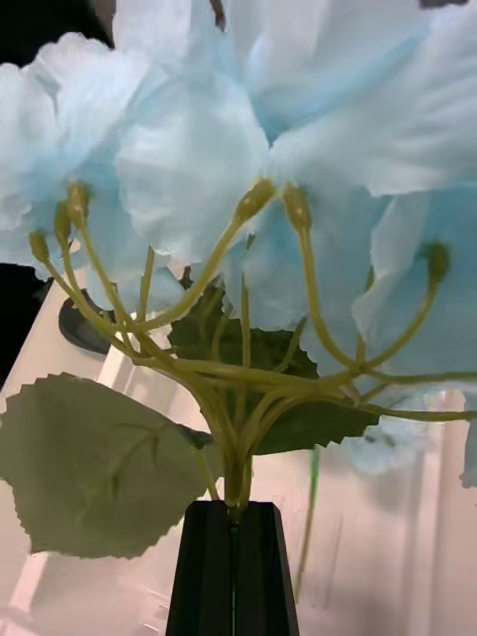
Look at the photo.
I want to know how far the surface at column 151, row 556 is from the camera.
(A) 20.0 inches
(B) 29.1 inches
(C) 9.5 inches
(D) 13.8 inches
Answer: D
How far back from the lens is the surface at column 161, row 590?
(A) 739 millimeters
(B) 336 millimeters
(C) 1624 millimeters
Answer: B
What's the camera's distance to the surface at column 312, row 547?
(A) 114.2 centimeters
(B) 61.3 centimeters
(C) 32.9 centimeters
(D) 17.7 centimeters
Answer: C
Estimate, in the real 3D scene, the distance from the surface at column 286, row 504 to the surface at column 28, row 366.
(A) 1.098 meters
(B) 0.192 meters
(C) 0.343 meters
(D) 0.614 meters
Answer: C
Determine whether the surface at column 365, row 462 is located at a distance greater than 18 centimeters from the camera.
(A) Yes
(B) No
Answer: A
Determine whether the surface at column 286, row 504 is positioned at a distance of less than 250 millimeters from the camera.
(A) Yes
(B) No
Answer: B
